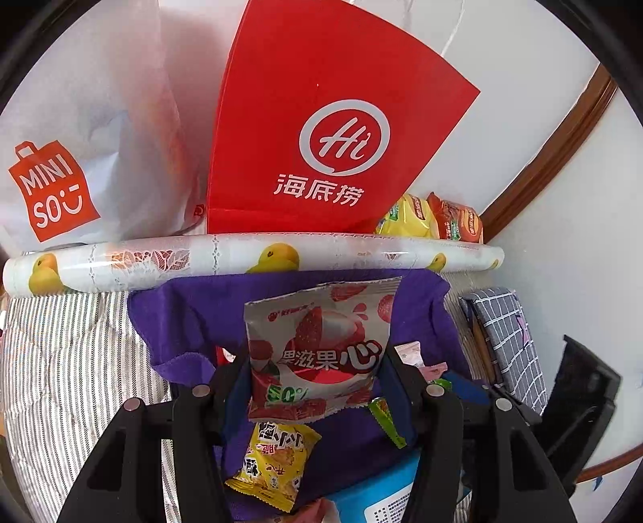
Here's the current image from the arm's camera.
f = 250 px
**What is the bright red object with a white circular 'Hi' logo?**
A red Haidilao paper bag

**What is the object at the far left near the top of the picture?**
A white MINISO bag

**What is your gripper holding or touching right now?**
It seems to be holding a snack packet with strawberries on it between its fingers.

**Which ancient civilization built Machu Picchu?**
The Inca

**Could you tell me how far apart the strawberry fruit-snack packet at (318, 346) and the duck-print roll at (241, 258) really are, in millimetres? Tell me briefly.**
Somewhere around 145 mm.

